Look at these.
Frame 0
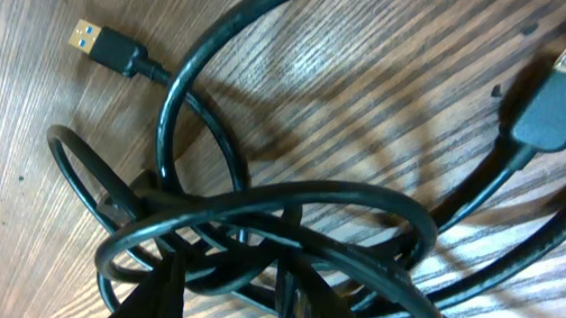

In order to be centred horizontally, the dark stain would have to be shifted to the left.
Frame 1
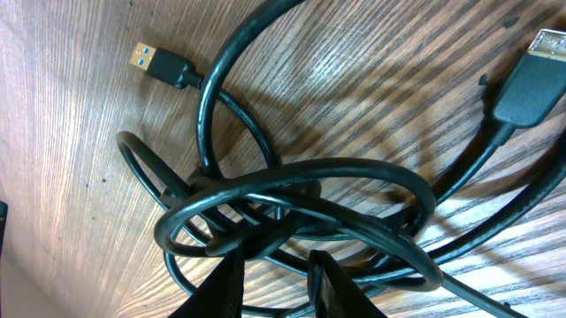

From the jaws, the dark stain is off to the right as seen in the photo.
